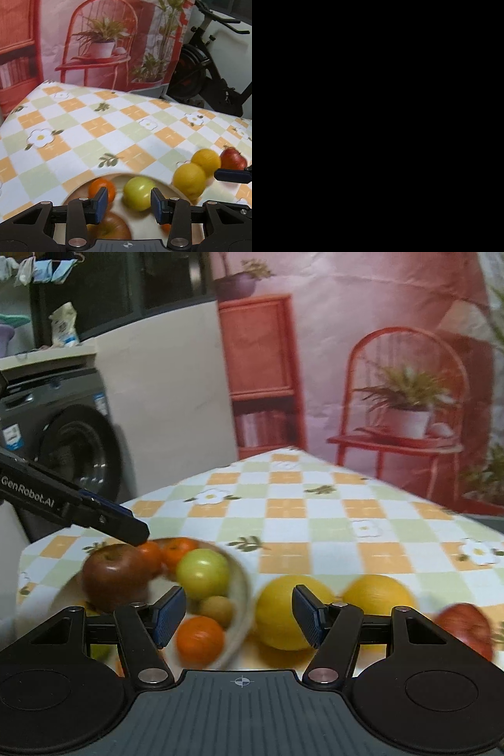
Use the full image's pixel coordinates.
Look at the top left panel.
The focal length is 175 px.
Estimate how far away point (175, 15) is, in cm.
84.9
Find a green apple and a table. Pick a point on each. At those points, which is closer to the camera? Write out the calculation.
Green apple: pixel (140, 196), depth ~ 21.1 cm
Table: pixel (108, 133), depth ~ 35.1 cm
Depths: 21.1 < 35.1
Answer: green apple
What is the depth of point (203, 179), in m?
0.243
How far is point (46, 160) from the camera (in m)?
0.274
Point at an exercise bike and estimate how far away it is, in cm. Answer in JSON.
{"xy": [224, 81], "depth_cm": 97.9}
